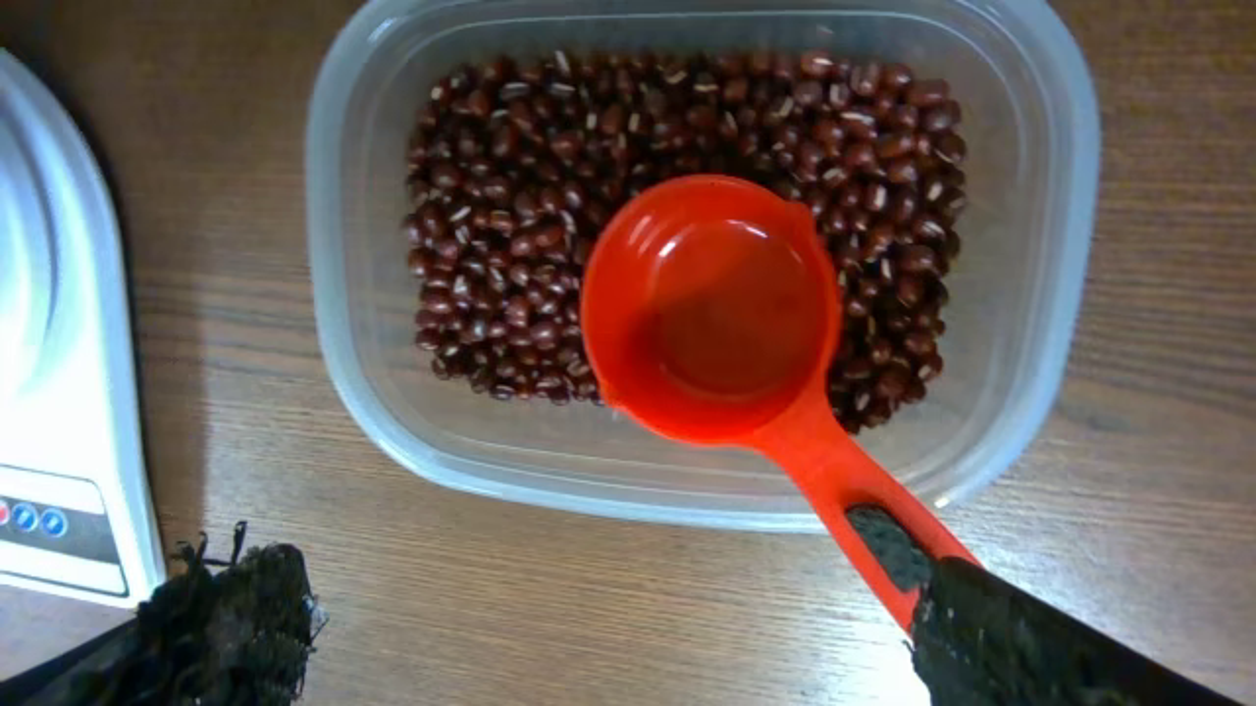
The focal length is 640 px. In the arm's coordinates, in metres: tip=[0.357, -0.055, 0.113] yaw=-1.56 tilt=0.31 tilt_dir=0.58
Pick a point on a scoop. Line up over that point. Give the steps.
Scoop: at (709, 302)
Where the gripper would land: (662, 465)
Offset right in the image ≈ 0.009 m
Offset up in the image ≈ 0.036 m
Image right, in the arm's axes = (cos(yaw), sin(yaw)) = (cos(-1.56), sin(-1.56)) = (0.011, -1.000)
Image up, in the arm's axes = (-sin(yaw), cos(yaw)) = (1.000, 0.011)
Move = offset right · image right + offset up · image up = 0.009 · (0.011, -1.000) + 0.036 · (1.000, 0.011) = (0.036, -0.009) m
New position = tip + move = (0.357, -0.055) + (0.036, -0.009) = (0.393, -0.064) m
Length of the move = √(0.036² + (-0.009)²) = 0.037 m
Lined up to begin with (within 0.02 m)? 0.037 ≥ 0.02, so no
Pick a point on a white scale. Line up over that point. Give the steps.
White scale: at (81, 546)
Where the gripper would land: (662, 465)
Offset right in the image ≈ -0.240 m
Offset up in the image ≈ -0.069 m
Image right, in the arm's axes = (cos(yaw), sin(yaw)) = (cos(-1.56), sin(-1.56)) = (0.011, -1.000)
Image up, in the arm's axes = (-sin(yaw), cos(yaw)) = (1.000, 0.011)
Move = offset right · image right + offset up · image up = -0.240 · (0.011, -1.000) + (-0.069) · (1.000, 0.011) = (-0.072, 0.239) m
New position = tip + move = (0.357, -0.055) + (-0.072, 0.239) = (0.285, 0.184) m
Length of the move = √((-0.072)² + 0.239²) = 0.250 m
Lined up to begin with (within 0.02 m)? 0.250 ≥ 0.02, so no
